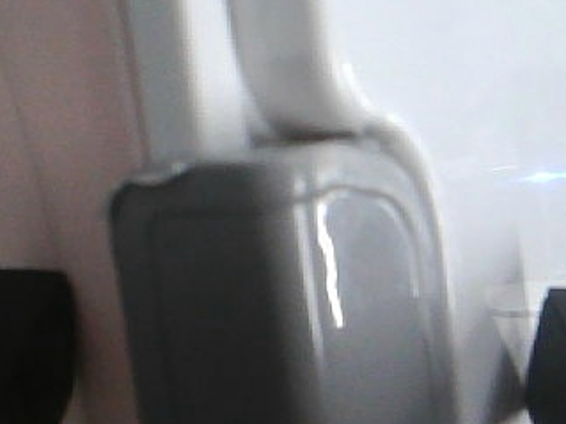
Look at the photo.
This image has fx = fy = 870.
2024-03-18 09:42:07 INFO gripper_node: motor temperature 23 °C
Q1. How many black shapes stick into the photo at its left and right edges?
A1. There are two, one at each side.

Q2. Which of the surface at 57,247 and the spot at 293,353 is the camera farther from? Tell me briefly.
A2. Looks like the surface at 57,247.

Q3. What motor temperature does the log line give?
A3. 23 °C

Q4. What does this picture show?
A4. It is a blurry close-up of a shiny grey part with rounded corners against a white surface, with a pinkish area on the left.

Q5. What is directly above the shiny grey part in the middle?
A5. Smooth white or pale grey parts

